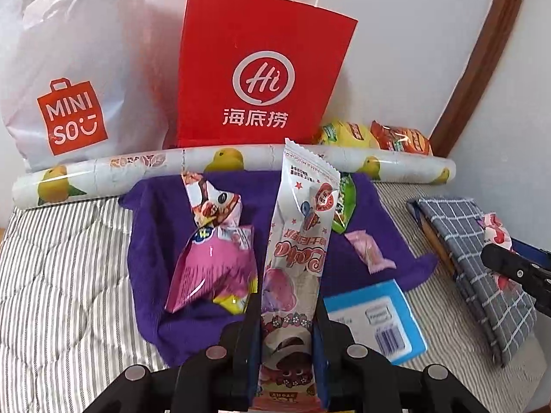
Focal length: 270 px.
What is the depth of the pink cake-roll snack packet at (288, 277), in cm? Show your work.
True span: about 2.3 cm
Endpoints: (264, 275), (319, 280)
Span in pixels = sqrt((319 - 264)^2 + (280 - 275)^2) = 55 px
Distance from the camera = focal length * true span / span in pixels = 270 * 2.3 / 55 = 11.3 cm
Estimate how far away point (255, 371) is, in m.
0.079
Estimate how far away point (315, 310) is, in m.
0.107
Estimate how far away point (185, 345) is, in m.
0.205
